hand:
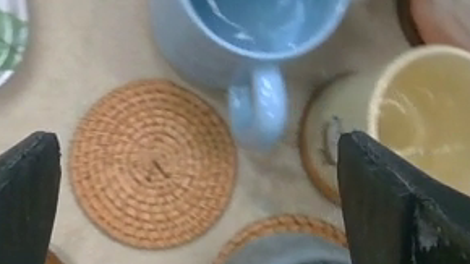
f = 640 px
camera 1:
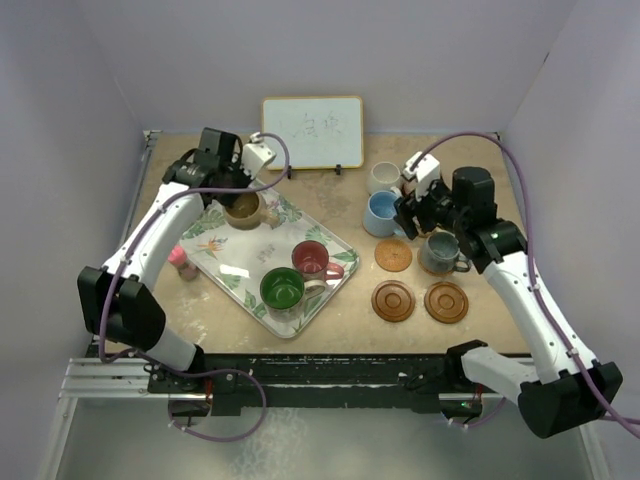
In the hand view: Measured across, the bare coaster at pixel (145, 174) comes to 10.1 cm.
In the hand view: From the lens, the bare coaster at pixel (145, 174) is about 37.6 cm away.
